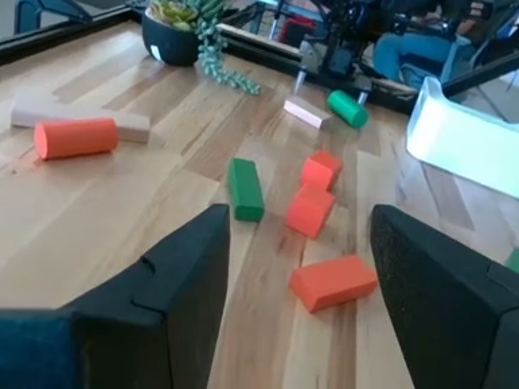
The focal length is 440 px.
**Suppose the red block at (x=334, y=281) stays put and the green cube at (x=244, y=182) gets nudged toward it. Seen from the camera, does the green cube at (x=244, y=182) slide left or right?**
right

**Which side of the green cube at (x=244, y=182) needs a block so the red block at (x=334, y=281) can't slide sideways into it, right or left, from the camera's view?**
right

